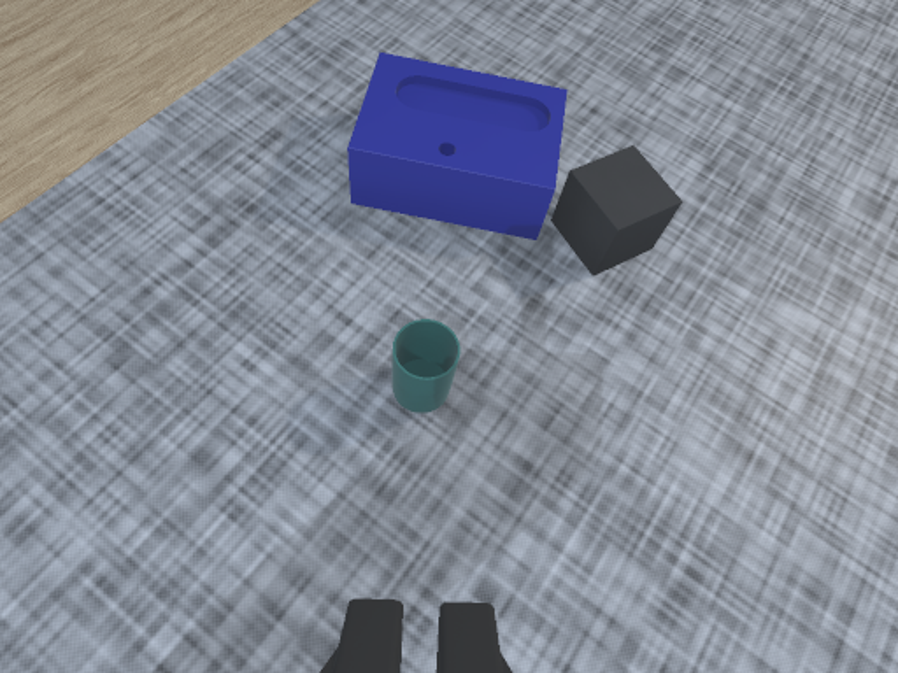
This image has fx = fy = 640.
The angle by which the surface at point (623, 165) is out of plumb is 90 degrees.
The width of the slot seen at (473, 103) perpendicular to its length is 35 millimetres.
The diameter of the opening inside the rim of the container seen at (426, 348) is 37 millimetres.
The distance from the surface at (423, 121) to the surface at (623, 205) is 151 millimetres.
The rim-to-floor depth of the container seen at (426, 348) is 51 millimetres.
